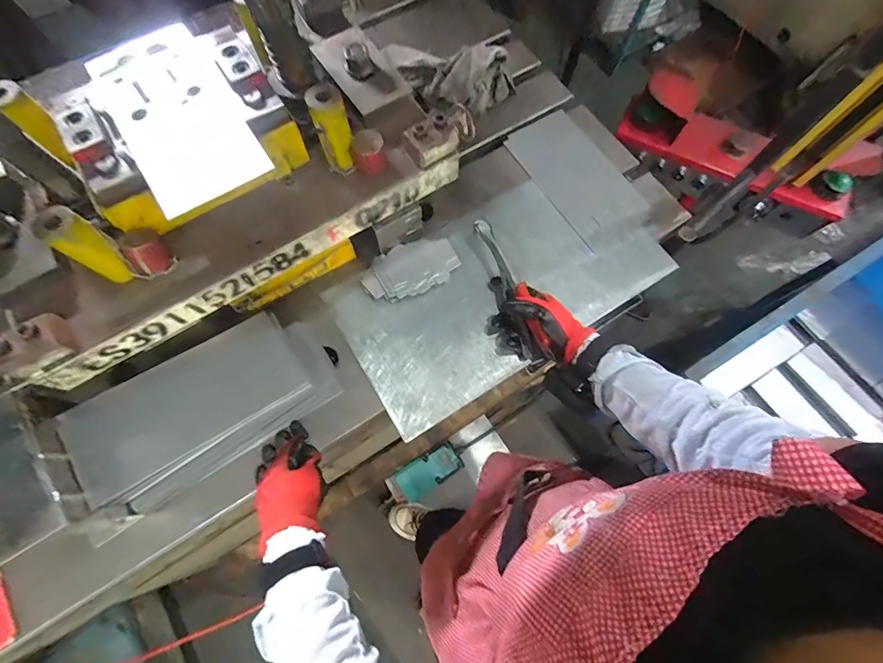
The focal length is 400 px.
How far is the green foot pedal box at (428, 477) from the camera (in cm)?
122.9
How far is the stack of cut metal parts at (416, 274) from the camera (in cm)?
60.4
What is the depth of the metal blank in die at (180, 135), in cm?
45.6
